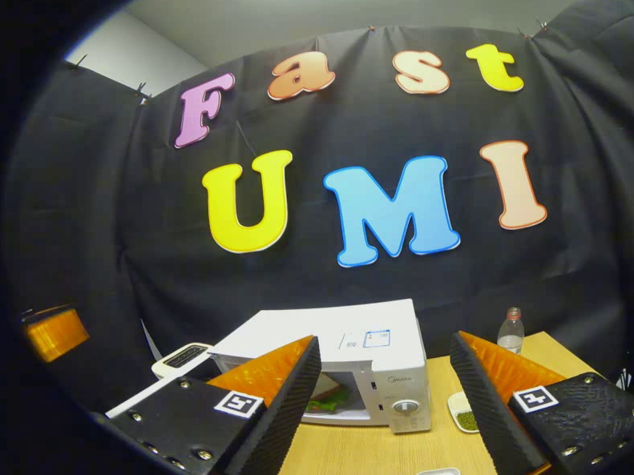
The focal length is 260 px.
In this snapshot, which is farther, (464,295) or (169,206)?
(169,206)

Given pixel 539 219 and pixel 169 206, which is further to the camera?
pixel 169 206

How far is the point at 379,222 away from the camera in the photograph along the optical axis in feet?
2.13

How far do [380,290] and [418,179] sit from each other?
35.5cm

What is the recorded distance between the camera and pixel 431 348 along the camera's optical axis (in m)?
0.61

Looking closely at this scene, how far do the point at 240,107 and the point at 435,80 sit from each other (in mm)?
644

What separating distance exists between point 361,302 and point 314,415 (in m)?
0.37

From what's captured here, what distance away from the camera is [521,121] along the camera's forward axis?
0.52 m

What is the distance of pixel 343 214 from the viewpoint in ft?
2.20

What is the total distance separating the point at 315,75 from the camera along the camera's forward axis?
67.1 cm

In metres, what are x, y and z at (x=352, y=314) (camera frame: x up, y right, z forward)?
(-0.189, 0.070, 0.529)

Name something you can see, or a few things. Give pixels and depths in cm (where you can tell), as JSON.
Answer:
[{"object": "microwave", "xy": [363, 338], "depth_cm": 40.8}, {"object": "swung-out door", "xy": [139, 395]}, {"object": "table", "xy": [363, 466]}, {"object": "sandwich", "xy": [325, 392], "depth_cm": 48.2}, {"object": "clear bottle", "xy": [510, 330]}]

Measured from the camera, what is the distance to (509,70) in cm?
50.7

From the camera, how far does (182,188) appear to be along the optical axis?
789 millimetres

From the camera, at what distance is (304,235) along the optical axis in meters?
0.70

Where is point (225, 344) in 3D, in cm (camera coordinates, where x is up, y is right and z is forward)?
(-24.5, -20.3, 46.3)

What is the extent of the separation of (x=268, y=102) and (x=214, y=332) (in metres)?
0.86
